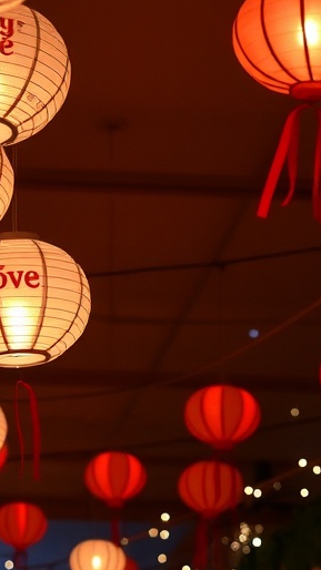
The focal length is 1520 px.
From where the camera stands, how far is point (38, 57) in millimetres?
3704

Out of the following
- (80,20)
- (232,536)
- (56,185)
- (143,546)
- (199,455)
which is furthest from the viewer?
(143,546)

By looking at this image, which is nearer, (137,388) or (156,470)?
(137,388)

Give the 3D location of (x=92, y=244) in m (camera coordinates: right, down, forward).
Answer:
(-0.35, -0.21, 7.87)

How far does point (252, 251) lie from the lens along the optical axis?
7988 millimetres

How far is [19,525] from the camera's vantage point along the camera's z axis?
935 centimetres

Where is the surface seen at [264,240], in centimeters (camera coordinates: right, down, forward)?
(53, -23, 780)

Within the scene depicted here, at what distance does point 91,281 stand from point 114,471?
42.2 inches

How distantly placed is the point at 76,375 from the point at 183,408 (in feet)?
3.53

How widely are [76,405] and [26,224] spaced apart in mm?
3383

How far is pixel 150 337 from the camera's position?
30.5ft

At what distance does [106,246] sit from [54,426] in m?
3.59

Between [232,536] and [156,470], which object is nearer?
[232,536]

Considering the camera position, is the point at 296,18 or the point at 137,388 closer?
the point at 296,18

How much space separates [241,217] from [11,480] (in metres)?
5.73

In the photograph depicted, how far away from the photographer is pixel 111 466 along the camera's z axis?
27.2 feet

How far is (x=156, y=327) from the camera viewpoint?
9.11 metres

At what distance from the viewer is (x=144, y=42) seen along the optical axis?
19.3 ft

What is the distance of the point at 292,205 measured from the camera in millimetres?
7290

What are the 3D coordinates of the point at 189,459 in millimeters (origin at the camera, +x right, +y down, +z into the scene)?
(229, 1386, 12028)

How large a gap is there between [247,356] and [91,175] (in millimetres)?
3013

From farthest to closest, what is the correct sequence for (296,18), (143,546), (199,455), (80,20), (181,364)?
(143,546) > (199,455) > (181,364) > (80,20) > (296,18)

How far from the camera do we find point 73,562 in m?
9.32
